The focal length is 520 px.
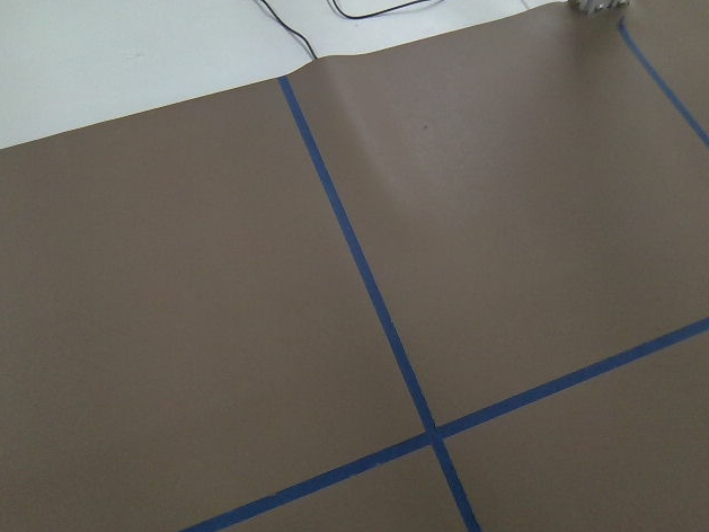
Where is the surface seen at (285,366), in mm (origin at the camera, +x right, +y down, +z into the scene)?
(-57, 84, 439)

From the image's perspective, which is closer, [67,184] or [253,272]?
[253,272]

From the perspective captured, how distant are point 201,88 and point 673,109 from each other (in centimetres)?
56.2

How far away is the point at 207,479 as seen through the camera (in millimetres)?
401

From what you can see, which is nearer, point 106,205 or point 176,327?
point 176,327

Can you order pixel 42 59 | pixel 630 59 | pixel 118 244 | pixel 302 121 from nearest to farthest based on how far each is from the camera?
pixel 118 244, pixel 302 121, pixel 630 59, pixel 42 59

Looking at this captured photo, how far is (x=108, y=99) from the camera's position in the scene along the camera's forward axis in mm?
671

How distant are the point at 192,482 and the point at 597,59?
597 mm

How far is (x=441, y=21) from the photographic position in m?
0.754

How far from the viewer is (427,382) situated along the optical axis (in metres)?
0.437

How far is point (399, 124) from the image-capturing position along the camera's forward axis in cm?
54.5

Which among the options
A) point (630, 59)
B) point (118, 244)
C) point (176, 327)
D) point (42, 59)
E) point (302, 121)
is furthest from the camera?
point (42, 59)

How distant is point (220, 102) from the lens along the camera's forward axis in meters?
0.550

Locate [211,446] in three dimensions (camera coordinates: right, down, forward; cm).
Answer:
(-11.2, 14.2, 41.1)

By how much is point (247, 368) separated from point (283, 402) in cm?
4.2

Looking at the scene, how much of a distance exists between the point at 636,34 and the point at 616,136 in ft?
0.523

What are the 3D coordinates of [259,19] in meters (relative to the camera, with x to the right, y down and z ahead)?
(-0.134, -0.349, 0.744)

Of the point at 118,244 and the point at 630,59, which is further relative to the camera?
the point at 630,59

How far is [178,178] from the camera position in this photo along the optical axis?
51.1cm

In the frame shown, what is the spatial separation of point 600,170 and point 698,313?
16.4 cm

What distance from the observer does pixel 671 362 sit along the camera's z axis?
0.450 metres

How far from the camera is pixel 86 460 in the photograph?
404 millimetres

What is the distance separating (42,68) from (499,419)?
2.318 ft
